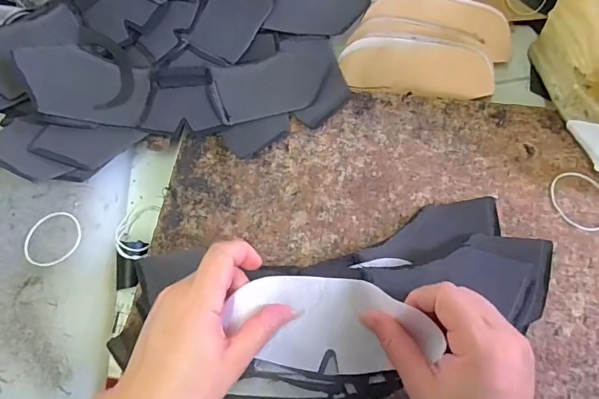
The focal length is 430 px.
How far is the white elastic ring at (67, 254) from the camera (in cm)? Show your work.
Edge pixels: (24, 239), (81, 239)
Physical span ≈ 5.3 cm
Span in pixels = 81 − 24 = 57 px
Distance from the camera = focal length × physical span ÷ span in pixels = 430 × 5.3 ÷ 57 = 40.0 cm
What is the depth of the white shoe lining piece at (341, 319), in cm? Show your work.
Edge pixels: (222, 319), (444, 335)
Physical span ≈ 15.5 cm
Span in pixels = √((444 − 222)² + (335 − 319)²) = 223 px
Distance from the camera = focal length × physical span ÷ span in pixels = 430 × 15.5 ÷ 223 = 29.9 cm
